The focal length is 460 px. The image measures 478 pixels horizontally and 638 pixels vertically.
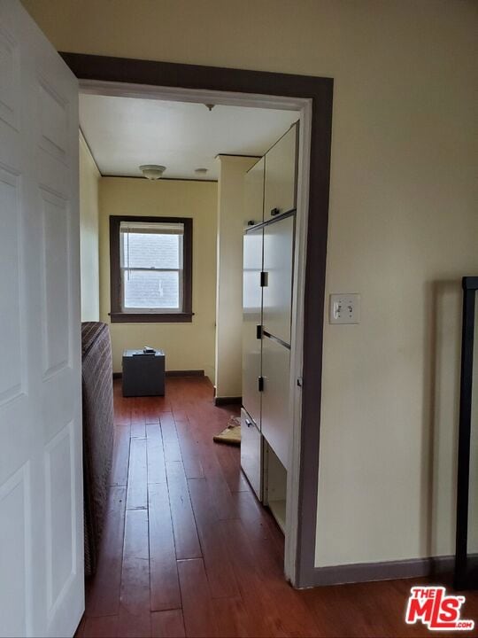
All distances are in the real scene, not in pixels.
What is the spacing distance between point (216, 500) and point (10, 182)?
2.17 metres

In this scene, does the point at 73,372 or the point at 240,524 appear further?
the point at 240,524

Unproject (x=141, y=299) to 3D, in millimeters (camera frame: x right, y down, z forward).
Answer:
(-1230, -239, 5836)

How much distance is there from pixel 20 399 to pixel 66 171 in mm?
784

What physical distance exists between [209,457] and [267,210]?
1.85 m

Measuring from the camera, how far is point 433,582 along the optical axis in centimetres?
206

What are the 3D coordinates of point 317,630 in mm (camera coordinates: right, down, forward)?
(297, 1178, 1757)

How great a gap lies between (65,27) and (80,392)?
4.26 ft

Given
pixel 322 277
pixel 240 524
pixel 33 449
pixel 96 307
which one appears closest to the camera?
pixel 33 449

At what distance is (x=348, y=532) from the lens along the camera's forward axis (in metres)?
2.02

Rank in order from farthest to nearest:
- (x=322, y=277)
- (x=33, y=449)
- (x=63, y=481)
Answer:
1. (x=322, y=277)
2. (x=63, y=481)
3. (x=33, y=449)

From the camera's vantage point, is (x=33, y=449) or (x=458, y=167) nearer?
(x=33, y=449)

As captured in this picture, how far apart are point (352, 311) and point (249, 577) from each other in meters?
1.27

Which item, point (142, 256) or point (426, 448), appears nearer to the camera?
point (426, 448)

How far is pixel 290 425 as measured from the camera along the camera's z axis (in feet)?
6.63

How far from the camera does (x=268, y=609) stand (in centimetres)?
187

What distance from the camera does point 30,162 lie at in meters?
1.31

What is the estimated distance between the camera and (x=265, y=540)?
2379 millimetres

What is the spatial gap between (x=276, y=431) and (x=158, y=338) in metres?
3.76

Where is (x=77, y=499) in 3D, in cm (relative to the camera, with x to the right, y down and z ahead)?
(-60, 67, 173)

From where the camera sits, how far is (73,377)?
1.68m

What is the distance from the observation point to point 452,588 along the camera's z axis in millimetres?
2025

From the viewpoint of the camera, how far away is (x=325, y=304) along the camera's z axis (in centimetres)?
191
